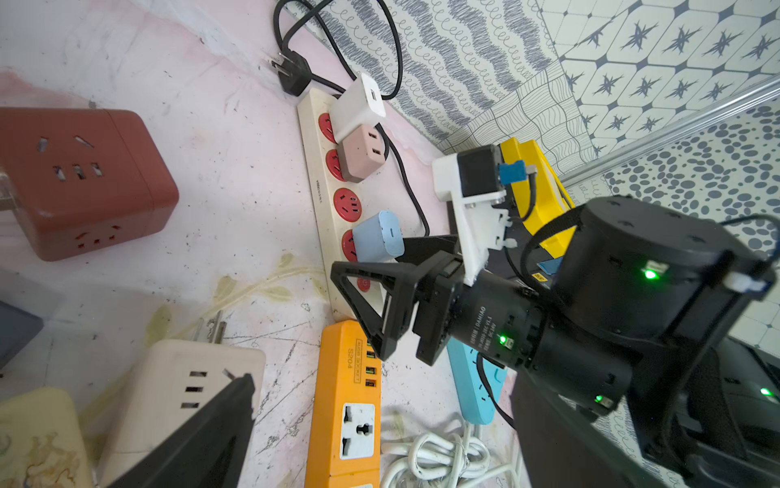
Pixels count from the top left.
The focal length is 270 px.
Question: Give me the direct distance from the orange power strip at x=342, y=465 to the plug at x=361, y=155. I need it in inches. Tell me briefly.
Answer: Around 9.6 inches, point to point.

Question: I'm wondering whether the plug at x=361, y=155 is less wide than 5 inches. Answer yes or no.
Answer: Yes.

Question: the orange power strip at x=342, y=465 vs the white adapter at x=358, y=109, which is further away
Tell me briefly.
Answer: That's the white adapter.

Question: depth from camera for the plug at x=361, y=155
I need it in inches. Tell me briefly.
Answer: Estimated at 10.8 inches.

